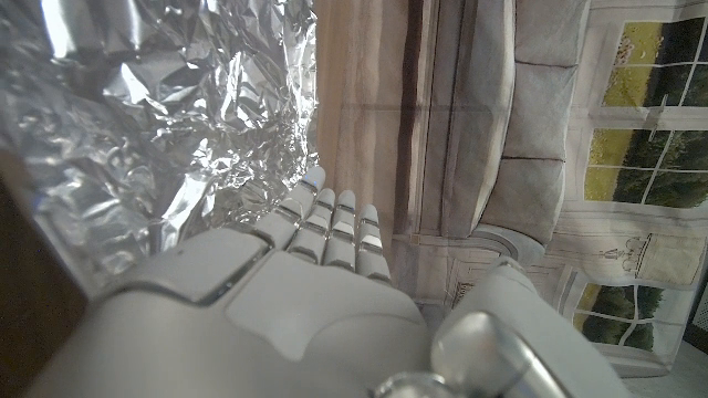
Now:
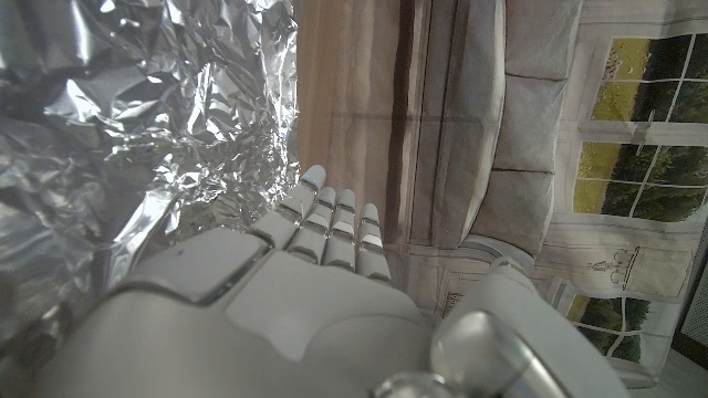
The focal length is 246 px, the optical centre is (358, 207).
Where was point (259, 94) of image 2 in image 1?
[282, 84]
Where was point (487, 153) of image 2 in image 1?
[497, 141]
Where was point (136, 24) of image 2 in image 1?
[178, 12]
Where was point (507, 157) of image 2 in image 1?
[517, 145]
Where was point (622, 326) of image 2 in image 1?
[634, 314]
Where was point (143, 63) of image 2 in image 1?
[183, 50]
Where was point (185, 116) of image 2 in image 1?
[218, 103]
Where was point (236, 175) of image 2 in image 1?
[261, 163]
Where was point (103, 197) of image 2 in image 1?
[151, 176]
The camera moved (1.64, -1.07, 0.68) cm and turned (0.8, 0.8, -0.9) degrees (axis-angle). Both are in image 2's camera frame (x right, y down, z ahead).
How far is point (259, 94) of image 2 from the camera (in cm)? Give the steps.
Same point in image 1: (282, 84)
Lens distortion: small, but non-square pixels can throw off triangulation
Estimated depth ≈ 22.4 cm
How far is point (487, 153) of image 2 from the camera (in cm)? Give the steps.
Same point in image 1: (497, 141)
Lens distortion: small
Corrected for the turn = (497, 141) rotated by (-0.8, -0.8, 0.9) degrees = (493, 147)
Disparity in x = 493 - 487 = 6 px, too small to triangulate
Estimated depth ≈ 55.7 cm
